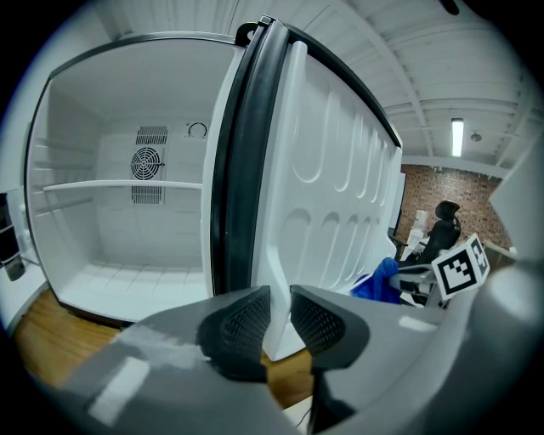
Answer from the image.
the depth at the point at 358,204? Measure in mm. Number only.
192
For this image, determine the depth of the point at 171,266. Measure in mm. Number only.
266
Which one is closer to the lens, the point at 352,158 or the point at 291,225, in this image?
point at 291,225
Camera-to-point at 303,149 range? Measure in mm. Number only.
119
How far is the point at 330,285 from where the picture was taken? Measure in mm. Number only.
216
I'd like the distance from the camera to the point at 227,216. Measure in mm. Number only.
94
